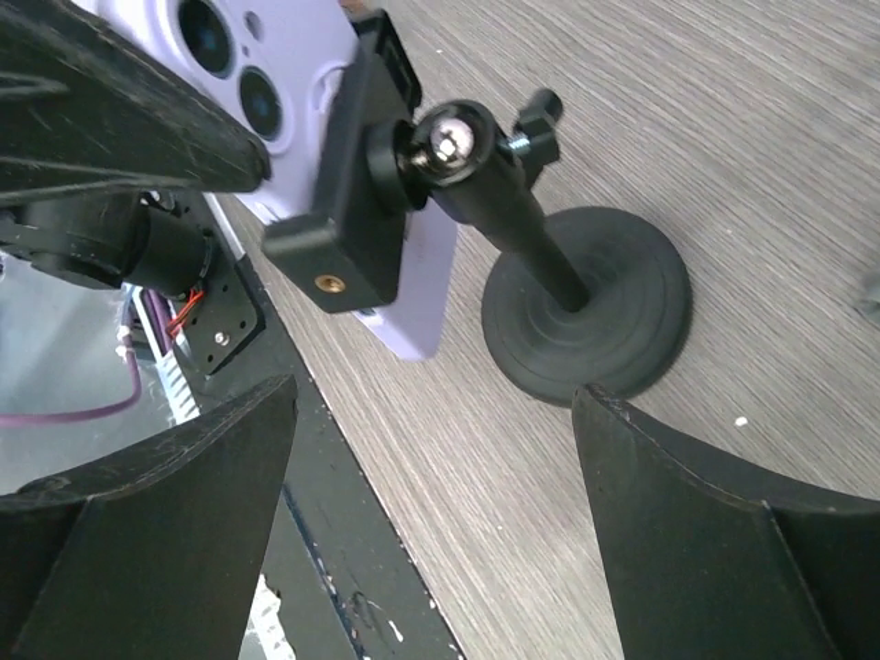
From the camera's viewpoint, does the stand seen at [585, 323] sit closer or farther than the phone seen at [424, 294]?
Farther.

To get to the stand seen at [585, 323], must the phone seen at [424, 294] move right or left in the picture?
Right.

